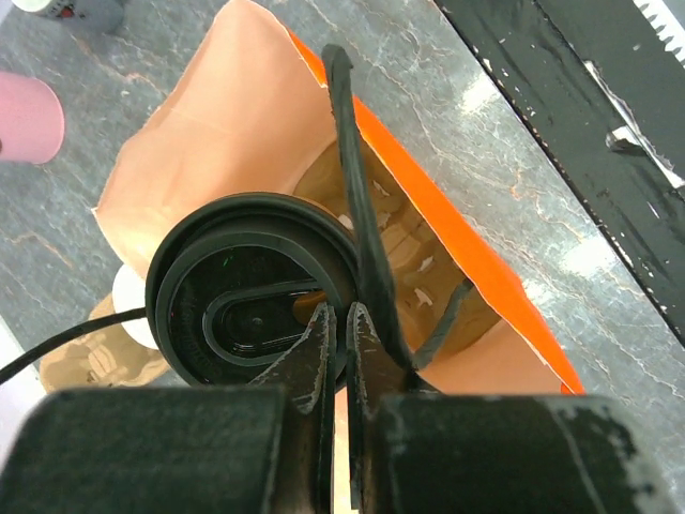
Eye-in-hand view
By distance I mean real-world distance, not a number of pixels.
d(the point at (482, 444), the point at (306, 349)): 72 mm
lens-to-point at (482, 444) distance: 31 mm
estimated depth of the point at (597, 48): 344 mm
